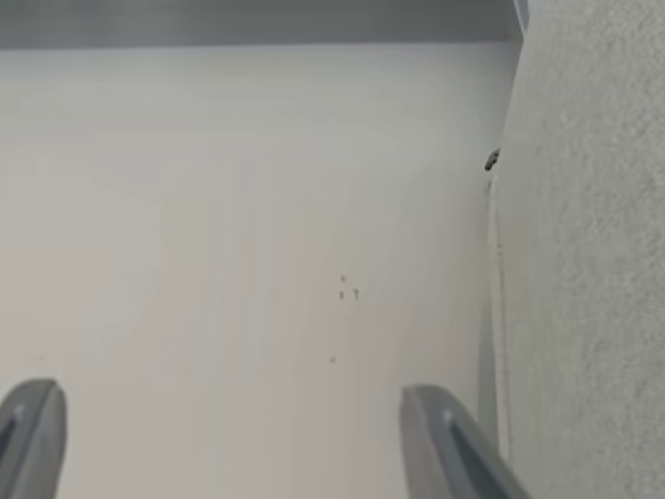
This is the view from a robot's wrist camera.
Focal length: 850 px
What is the distance between the camera and point (4, 84)? Round it. -> 66 cm
Not the pixel distance, the real one: how far is point (376, 251) from point (340, 302)? Round it. -> 5 cm
please estimate depth for point (76, 38)
Round it. -> 70 cm
